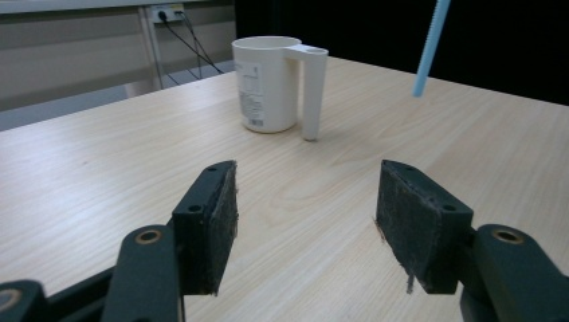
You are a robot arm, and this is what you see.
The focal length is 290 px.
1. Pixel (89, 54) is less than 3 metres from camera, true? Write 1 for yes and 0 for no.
1
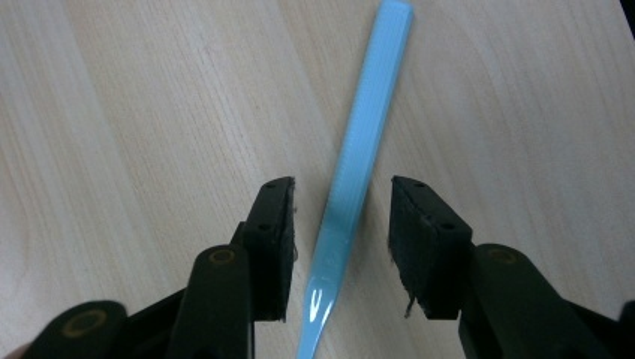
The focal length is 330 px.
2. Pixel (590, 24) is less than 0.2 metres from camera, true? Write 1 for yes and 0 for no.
1
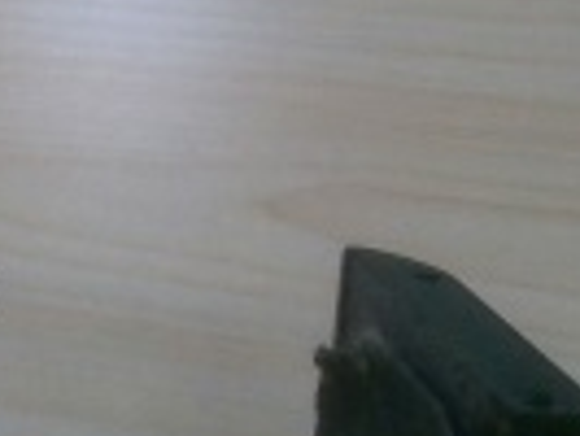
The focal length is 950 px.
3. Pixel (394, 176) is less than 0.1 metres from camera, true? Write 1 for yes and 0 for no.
0
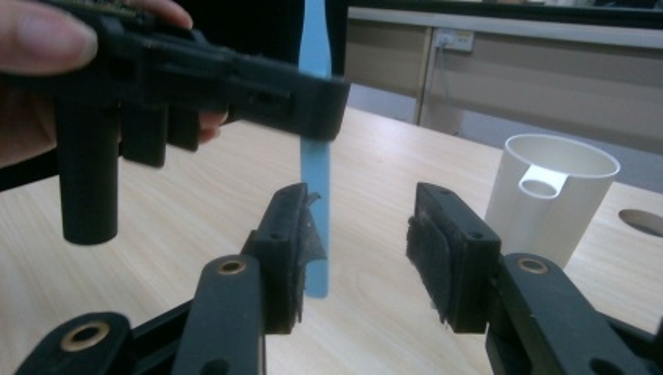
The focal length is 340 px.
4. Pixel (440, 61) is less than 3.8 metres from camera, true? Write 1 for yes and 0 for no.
1
